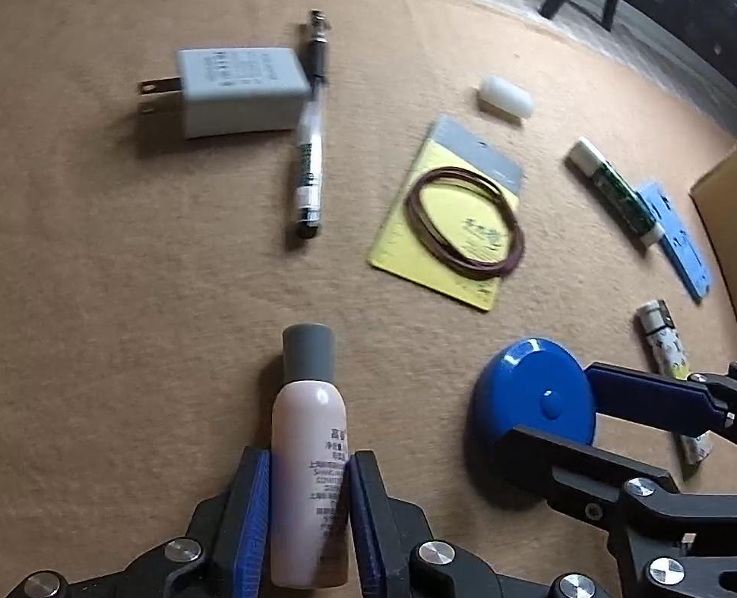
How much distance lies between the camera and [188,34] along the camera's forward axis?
0.629 ft

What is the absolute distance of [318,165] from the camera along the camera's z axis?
0.548 feet

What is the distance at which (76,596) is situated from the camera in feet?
0.187

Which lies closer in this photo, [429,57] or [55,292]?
[55,292]

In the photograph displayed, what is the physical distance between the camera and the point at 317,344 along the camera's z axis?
0.128 metres

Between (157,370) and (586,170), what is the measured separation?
234 millimetres

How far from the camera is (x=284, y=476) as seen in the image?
4.30 inches

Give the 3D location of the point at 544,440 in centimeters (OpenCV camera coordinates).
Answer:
(5.0, 3.8, 11.9)

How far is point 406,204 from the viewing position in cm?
18.0

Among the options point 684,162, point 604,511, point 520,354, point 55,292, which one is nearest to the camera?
point 604,511

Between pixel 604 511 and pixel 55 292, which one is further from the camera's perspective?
pixel 55 292

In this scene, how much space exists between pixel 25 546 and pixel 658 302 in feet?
0.895

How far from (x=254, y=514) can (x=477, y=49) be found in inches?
11.39

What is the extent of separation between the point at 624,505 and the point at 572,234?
15.0 centimetres

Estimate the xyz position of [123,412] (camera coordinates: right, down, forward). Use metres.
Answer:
(-0.069, 0.032, 0.115)

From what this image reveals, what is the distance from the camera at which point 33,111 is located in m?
0.147

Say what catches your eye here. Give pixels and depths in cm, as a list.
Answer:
- blue tape measure [533, 398]: 14.7 cm
- small pink bottle [310, 465]: 11.0 cm

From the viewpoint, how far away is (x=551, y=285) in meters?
0.191
